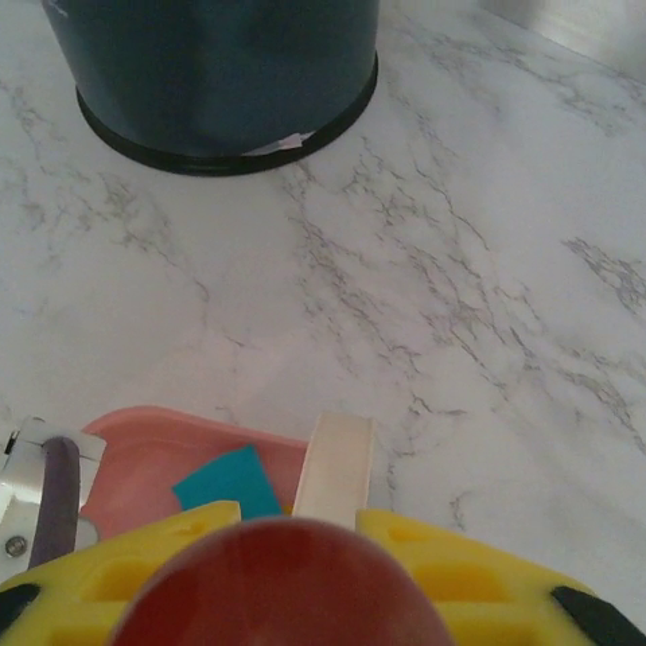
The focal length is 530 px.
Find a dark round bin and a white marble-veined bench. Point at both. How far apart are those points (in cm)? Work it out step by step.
Dark round bin: pixel (214, 67), depth: about 29.4 cm
White marble-veined bench: pixel (512, 268), depth: about 32.2 cm
Difference across the image: about 20.8 cm
Depth difference = 32.2 - 29.4 = 2.8 cm
Total distance = sqrt(difference across the image^2 + depth difference^2) = sqrt(20.8^2 + 2.8^2) = 21.0 cm
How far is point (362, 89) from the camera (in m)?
0.38
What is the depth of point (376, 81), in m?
0.40
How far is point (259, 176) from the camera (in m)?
0.36
